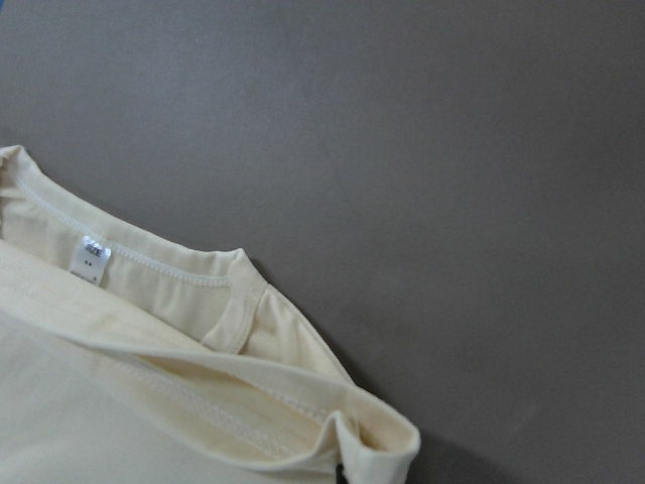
Q: Tell me how far into the scene the white neck label at [91, 258] sits, measured from the camera.
A: 253mm
Q: How much farther into the scene does the point at [218, 38] lie than the point at [189, 357]?
A: 59mm
Q: How far is the point at [27, 248] from where the picture was taken?
A: 265mm
Q: Find the distance between the point at [20, 399] and the camera.
A: 225mm
Q: Relative to the camera, is the point at [127, 257] farther off than the point at [585, 121]?
A: Yes
